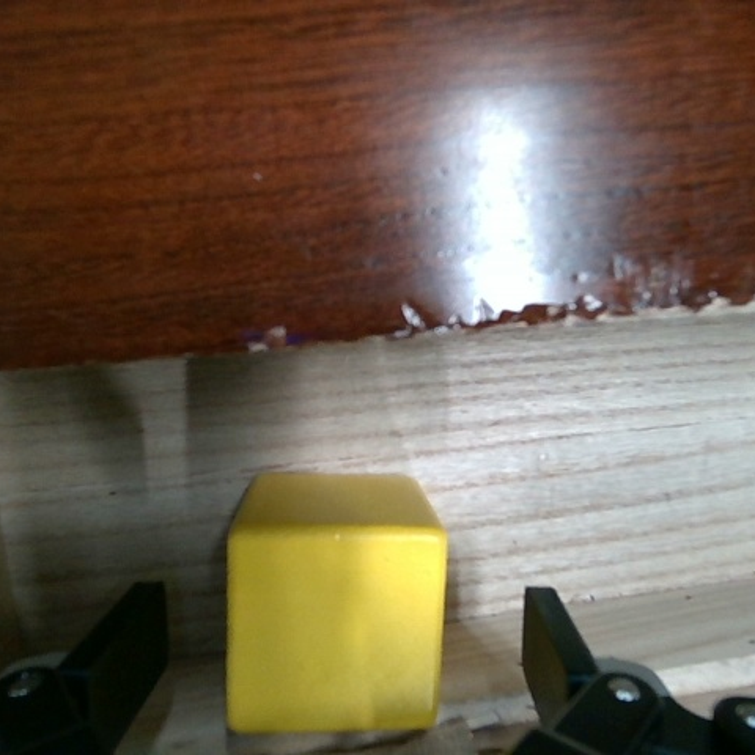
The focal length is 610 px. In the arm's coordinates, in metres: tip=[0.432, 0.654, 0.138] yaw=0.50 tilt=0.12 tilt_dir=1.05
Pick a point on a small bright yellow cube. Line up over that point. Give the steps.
Small bright yellow cube: at (335, 604)
Spot straight below the gripper: (350, 601)
Gap right in the picture ≈ -0.004 m
Gap up in the picture ≈ 0.011 m
Picture right, in the arm's axes = (cos(yaw), sin(yaw)) = (cos(0.50), sin(0.50)) = (0.878, 0.479)
Picture up, in the arm's axes = (-sin(yaw), cos(yaw)) = (-0.479, 0.878)
Move = gap right × picture right + gap up × picture up = -0.004 × (0.878, 0.479) + 0.011 × (-0.479, 0.878) = (-0.009, 0.008) m
Goal = tip + move = (0.432, 0.654) + (-0.009, 0.008) = (0.423, 0.662) m
Length of the move = √((-0.009)² + 0.008²) = 0.012 m
Already lined up (within 0.02 m)? 0.012 < 0.02, so yes
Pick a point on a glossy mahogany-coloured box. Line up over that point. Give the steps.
Glossy mahogany-coloured box: at (357, 158)
Spot straight below the gripper: (350, 601)
Gap right in the picture ≈ 0.000 m
Gap up in the picture ≈ 0.097 m
Picture right, in the arm's axes = (cos(yaw), sin(yaw)) = (cos(0.50), sin(0.50)) = (0.878, 0.479)
Picture up, in the arm's axes = (-sin(yaw), cos(yaw)) = (-0.479, 0.878)
Move = gap right × picture right + gap up × picture up = 0.000 × (0.878, 0.479) + 0.097 × (-0.479, 0.878) = (-0.046, 0.085) m
Goal = tip + move = (0.432, 0.654) + (-0.046, 0.085) = (0.386, 0.739) m
Length of the move = √((-0.046)² + 0.085²) = 0.097 m
Already lined up (within 0.02 m)? 0.097 ≥ 0.02, so no
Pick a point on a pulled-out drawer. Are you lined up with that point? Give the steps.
Pulled-out drawer: at (639, 474)
Spot straight below the gripper: (350, 601)
Gap right in the picture ≈ 0.093 m
Gap up in the picture ≈ 0.028 m
Picture right, in the arm's axes = (cos(yaw), sin(yaw)) = (cos(0.50), sin(0.50)) = (0.878, 0.479)
Picture up, in the arm's axes = (-sin(yaw), cos(yaw)) = (-0.479, 0.878)
Move = gap right × picture right + gap up × picture up = 0.093 × (0.878, 0.479) + 0.028 × (-0.479, 0.878) = (0.068, 0.069) m
Goal = tip + move = (0.432, 0.654) + (0.068, 0.069) = (0.500, 0.723) m
Length of the move = √(0.068² + 0.069²) = 0.097 m
Lined up (within 0.02 m)? 0.097 ≥ 0.02, so no
